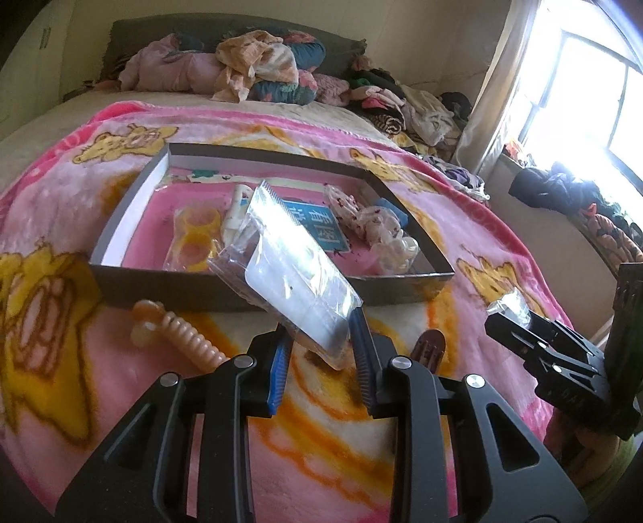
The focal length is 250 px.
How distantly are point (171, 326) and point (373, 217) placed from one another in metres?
0.19

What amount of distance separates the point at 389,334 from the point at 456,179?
142.4 centimetres

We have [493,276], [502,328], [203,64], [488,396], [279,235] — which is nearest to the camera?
[488,396]

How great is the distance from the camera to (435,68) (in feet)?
5.75

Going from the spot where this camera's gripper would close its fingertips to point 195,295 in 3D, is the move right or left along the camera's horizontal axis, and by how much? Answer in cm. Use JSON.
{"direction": "left", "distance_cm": 7.9}

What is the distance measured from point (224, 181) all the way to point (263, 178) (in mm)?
57

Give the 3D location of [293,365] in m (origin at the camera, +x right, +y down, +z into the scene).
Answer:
(-0.018, 0.069, 0.147)

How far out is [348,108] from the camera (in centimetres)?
151.7

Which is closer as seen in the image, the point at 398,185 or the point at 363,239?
the point at 363,239

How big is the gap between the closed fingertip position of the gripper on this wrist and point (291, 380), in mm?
47

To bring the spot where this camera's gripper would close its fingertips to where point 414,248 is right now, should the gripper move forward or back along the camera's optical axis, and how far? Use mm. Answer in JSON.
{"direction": "forward", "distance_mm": 90}

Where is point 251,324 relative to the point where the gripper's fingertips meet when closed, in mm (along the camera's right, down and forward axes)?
(-47, 12, 30)

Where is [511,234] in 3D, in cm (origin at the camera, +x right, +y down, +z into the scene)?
(43.2, -4.9, 43.8)

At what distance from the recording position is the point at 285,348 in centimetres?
9.1

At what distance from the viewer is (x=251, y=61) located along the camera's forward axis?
812mm

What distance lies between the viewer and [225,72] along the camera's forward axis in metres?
0.82

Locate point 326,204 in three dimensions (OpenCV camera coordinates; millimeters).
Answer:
(7, -66, 315)

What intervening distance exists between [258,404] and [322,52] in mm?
1549

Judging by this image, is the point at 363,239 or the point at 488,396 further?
the point at 363,239

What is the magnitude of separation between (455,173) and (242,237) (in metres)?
1.59

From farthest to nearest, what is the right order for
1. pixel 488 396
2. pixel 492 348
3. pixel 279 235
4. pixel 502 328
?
pixel 492 348 > pixel 502 328 > pixel 279 235 > pixel 488 396

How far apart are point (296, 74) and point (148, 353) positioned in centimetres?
120.3

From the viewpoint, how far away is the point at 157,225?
199 millimetres

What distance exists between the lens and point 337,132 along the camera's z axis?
70.0 cm

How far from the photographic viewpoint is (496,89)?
1.16 meters

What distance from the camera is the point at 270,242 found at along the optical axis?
0.09 metres

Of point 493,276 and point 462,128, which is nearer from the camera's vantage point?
point 493,276
